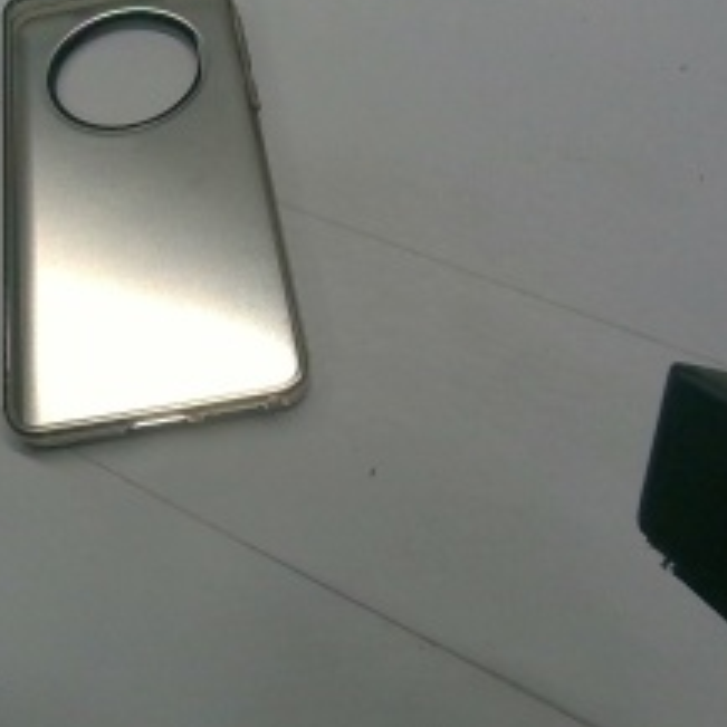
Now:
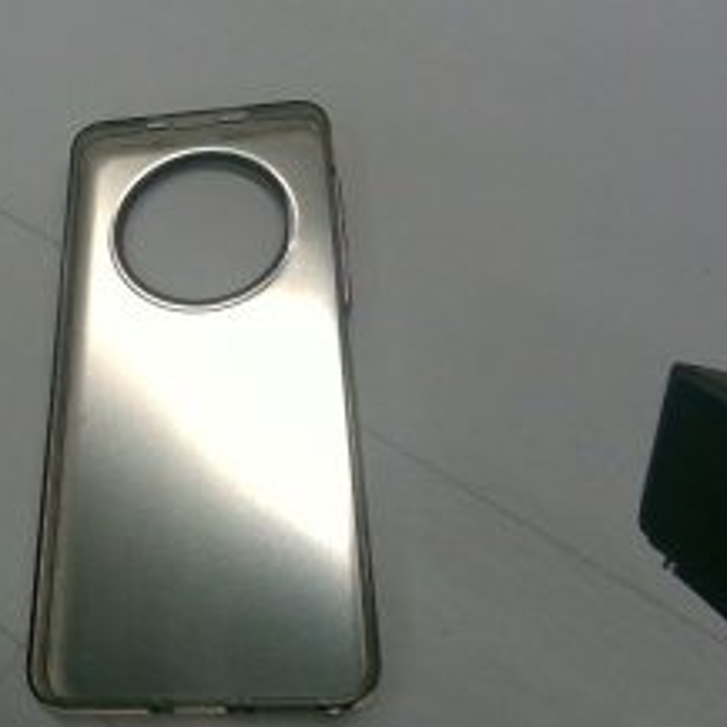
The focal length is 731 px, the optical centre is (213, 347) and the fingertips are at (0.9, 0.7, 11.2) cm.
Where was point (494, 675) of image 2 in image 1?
[406, 363]
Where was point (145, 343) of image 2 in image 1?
[83, 162]
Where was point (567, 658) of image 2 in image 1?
[465, 344]
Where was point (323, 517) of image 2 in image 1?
[251, 267]
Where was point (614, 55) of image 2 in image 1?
out of view
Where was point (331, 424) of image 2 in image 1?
[249, 199]
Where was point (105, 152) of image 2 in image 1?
[32, 21]
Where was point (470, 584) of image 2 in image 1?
[380, 301]
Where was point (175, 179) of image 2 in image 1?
[97, 39]
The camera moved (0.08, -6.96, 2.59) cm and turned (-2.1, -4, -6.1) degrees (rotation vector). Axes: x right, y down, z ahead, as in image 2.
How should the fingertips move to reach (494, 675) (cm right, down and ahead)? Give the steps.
In image 1: (406, 363)
Lens distortion: small
Without the rotation = (406, 363) rotated by (2.1, 4, 6.1) degrees = (460, 360)
Parallax in y = 360 - 675 = -315 px
Pixels from centre = 360 - 347 = 13 px
Depth = (focal length * move down - pixels from centre * move ahead) / parallax = (731 * (-6.96) - 13 * 2.59) / (-315) = (-5087.76 - 33.67) / (-315) = -5121.43 / (-315) = 16.3 cm
Right of the camera = (x - centre x) * depth / focal length = (494 - 213) * 16.3 / 731 = 6.3 cm
Down from the camera = (y - centre y) * depth / focal length = (675 - 347) * 16.3 / 731 = 7.3 cm
From the fingertips = (right, down, depth) - fingertips = (6.3, 7.3, 16.3) - (0.9, 0.7, 11.2) = (5.4, 6.6, 5.1) cm
If I closed now, would that point be between the fingertips? no
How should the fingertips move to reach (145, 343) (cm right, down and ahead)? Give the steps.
In image 1: (83, 162)
Lens distortion: small
Without the rotation = (83, 162) rotated by (2.1, 4, 6.1) degrees = (156, 125)
Parallax in y = 125 - 343 = -218 px
Pixels from centre = 125 - 347 = -222 px
Depth = (focal length * move down - pixels from centre * move ahead) / parallax = (731 * (-6.96) - (-222) * 2.59) / (-218) = (-5087.76 - (-574.98)) / (-218) = -4512.78 / (-218) = 20.7 cm
Right of the camera = (x - centre x) * depth / focal length = (145 - 213) * 20.7 / 731 = -1.9 cm
Down from the camera = (y - centre y) * depth / focal length = (343 - 347) * 20.7 / 731 = -0.1 cm
From the fingertips = (right, down, depth) - fingertips = (-1.9, -0.1, 20.7) - (0.9, 0.7, 11.2) = (-2.8, -0.8, 9.5) cm
If I closed now, would that point be between the fingertips? no
